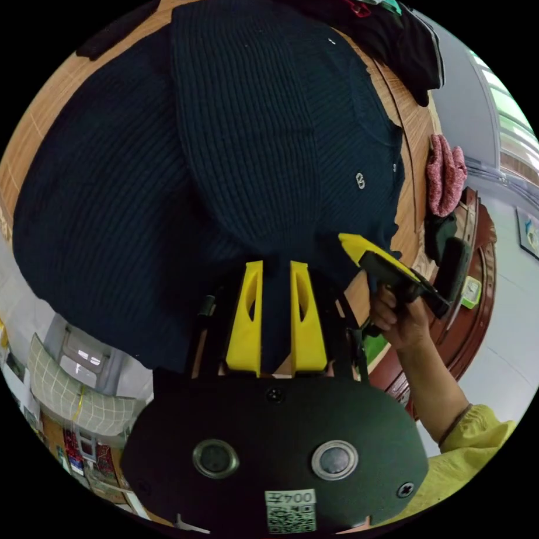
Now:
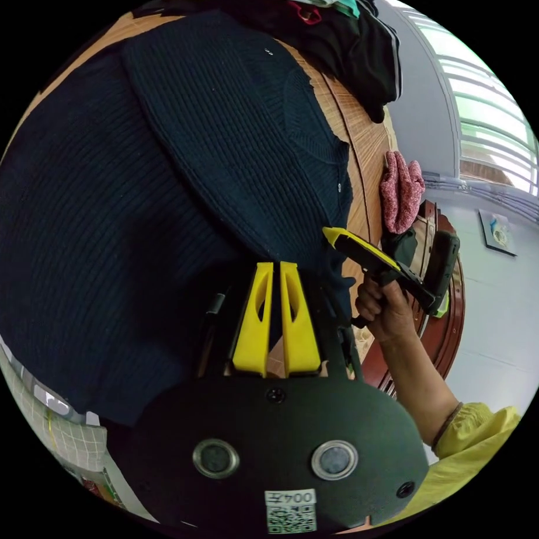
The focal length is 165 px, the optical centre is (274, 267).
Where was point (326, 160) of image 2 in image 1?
[385, 142]
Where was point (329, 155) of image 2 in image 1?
[386, 138]
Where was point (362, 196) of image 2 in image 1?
[411, 176]
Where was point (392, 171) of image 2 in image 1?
[437, 154]
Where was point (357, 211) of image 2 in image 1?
[406, 191]
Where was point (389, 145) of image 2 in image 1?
[433, 127]
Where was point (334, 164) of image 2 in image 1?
[391, 146]
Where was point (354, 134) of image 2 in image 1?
[405, 118]
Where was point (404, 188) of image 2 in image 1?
[448, 173]
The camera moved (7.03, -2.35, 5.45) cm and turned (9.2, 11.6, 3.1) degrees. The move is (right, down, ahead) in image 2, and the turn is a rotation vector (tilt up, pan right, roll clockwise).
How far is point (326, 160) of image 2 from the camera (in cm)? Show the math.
Match in image 1: (385, 142)
Lens distortion: too large to triangulate
Estimated depth ≈ 31.4 cm
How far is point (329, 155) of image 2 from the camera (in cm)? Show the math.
Match in image 1: (386, 138)
Lens distortion: too large to triangulate
Estimated depth ≈ 31.8 cm
